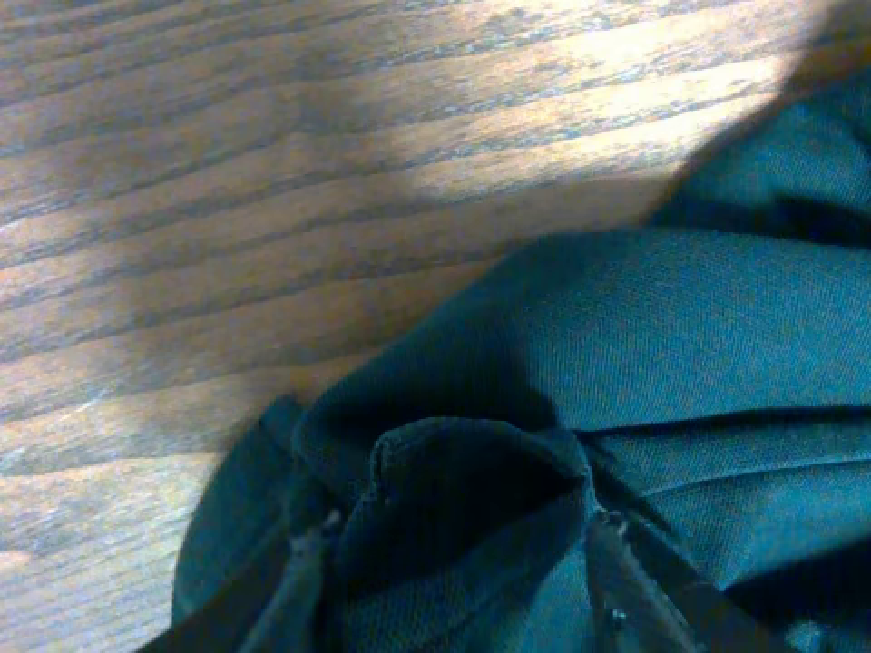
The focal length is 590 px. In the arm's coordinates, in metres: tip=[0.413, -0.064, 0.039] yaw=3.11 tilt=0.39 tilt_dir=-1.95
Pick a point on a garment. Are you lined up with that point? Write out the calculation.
Garment: pixel (744, 372)
Where the gripper would land: (463, 535)
Offset right in the picture ≈ 0.063 m
Offset up in the picture ≈ 0.022 m
Picture right, in the arm's axes = (cos(yaw), sin(yaw)) = (cos(3.11), sin(3.11)) = (-1.000, 0.032)
Picture up, in the arm's axes = (-sin(yaw), cos(yaw)) = (-0.032, -1.000)
Move = offset right * picture right + offset up * picture up = 0.063 * (-1.000, 0.032) + 0.022 * (-0.032, -1.000) = (-0.064, -0.020) m
Target = tip + move = (0.413, -0.064) + (-0.064, -0.020) = (0.349, -0.084) m
Distance to move = sqrt((-0.064)^2 + (-0.020)^2) = 0.067 m
Lined up (within 0.02 m)? 0.067 >= 0.02, so no
